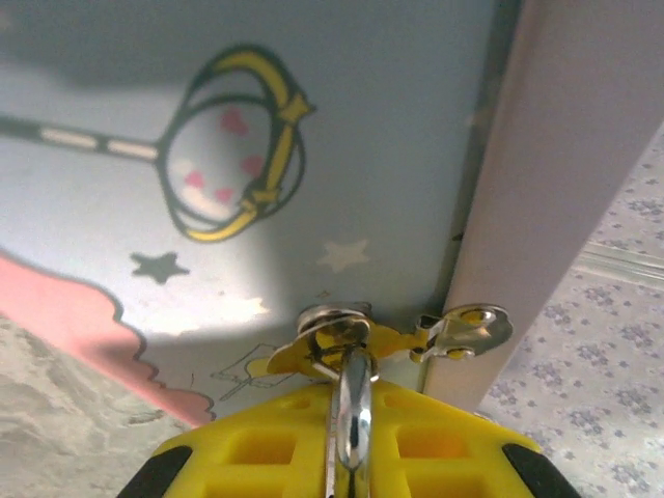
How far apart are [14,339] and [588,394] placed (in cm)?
78.2

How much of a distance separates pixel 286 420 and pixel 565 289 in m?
0.824

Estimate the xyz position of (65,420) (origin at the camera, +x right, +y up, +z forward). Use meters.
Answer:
(-0.093, -0.059, 0.138)

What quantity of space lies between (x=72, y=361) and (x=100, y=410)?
0.096 feet

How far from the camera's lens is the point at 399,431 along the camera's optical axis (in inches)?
2.70

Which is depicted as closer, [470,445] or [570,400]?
[470,445]

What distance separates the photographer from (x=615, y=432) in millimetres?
636

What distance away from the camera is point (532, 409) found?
668mm

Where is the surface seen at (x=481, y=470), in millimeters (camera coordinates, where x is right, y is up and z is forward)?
(20, -30, 55)

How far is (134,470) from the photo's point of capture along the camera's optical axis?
180 millimetres

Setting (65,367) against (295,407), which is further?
(65,367)

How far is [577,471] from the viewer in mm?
615

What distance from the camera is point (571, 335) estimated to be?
2.364 feet

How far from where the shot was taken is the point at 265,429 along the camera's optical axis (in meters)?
0.070

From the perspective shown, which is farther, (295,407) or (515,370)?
(515,370)

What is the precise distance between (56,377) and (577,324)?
31.60 inches

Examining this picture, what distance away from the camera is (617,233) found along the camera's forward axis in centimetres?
72.4
